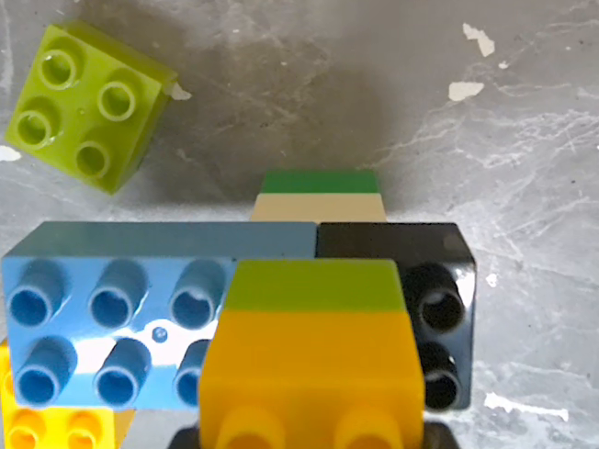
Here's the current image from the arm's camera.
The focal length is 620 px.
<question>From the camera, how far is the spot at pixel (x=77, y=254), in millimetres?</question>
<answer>Looks like 129 mm.</answer>
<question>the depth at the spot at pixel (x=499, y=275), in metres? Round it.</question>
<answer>Estimated at 0.18 m.</answer>
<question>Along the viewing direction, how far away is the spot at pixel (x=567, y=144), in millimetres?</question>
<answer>About 168 mm from the camera.</answer>
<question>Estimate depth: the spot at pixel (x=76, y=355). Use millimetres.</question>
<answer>It's about 133 mm away.</answer>
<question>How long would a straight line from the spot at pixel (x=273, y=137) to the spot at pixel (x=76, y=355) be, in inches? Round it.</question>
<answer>Close to 3 in.</answer>
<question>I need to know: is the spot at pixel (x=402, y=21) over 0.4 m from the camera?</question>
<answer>Nope.</answer>
